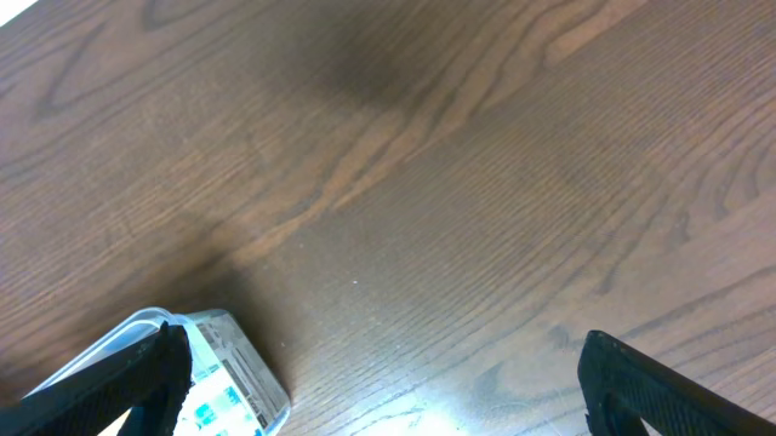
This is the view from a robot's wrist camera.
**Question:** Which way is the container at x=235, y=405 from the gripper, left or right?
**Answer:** left

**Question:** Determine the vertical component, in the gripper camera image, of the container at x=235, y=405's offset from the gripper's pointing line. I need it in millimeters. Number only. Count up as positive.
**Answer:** -164

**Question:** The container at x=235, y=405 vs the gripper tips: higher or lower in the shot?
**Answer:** lower

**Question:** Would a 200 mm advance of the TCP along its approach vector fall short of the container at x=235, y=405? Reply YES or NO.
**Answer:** NO

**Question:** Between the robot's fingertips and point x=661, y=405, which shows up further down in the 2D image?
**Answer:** point x=661, y=405

